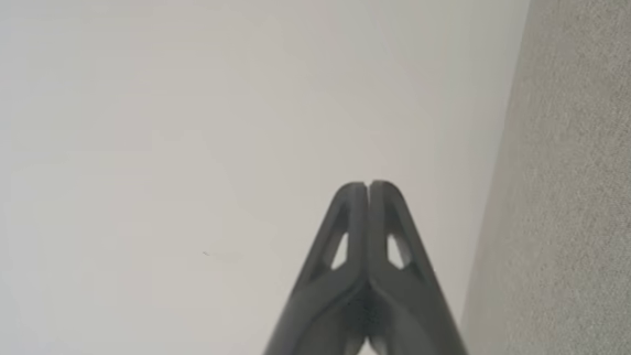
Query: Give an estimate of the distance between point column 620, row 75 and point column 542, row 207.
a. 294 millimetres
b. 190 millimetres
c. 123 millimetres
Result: c.
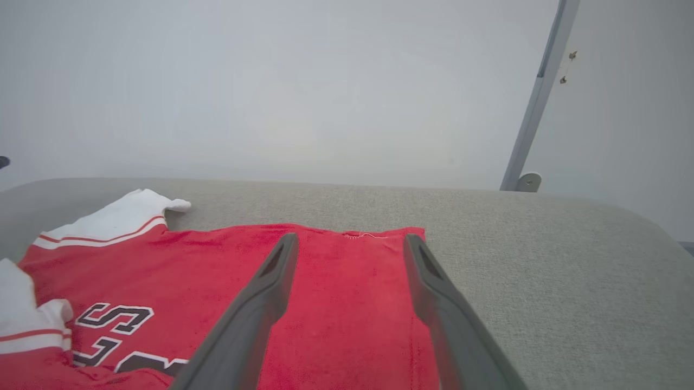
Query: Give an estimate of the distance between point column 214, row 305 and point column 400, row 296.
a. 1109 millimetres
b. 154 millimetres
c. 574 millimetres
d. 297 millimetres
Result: b.
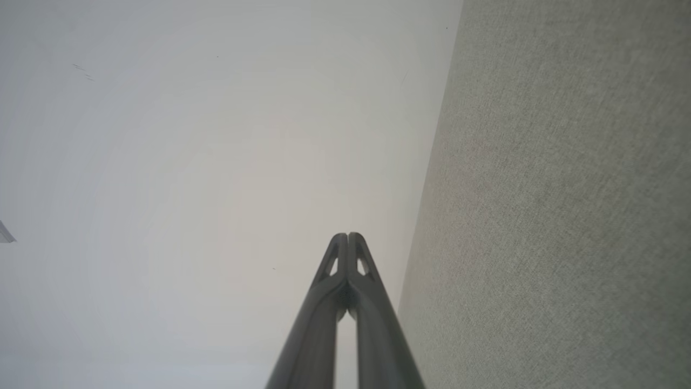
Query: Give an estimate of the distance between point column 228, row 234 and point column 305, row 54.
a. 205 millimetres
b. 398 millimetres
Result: b.
